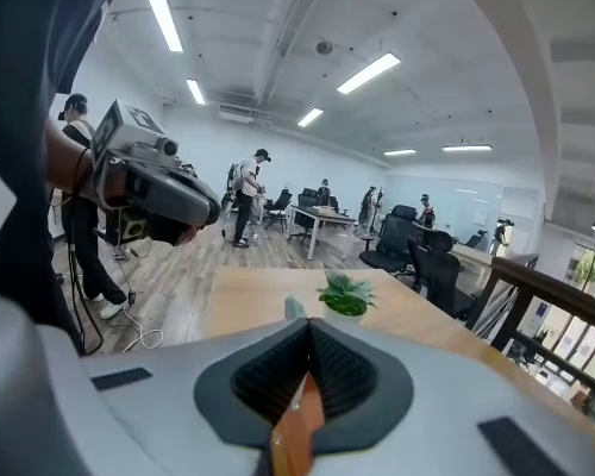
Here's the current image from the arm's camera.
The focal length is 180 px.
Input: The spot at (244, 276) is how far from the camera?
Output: 65 cm
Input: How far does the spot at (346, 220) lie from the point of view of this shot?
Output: 302 cm
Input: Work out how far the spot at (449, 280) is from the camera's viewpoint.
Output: 98 cm
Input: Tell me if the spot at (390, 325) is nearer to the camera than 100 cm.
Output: yep
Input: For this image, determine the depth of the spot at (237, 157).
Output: 485 cm
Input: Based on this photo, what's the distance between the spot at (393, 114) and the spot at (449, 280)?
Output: 497 cm
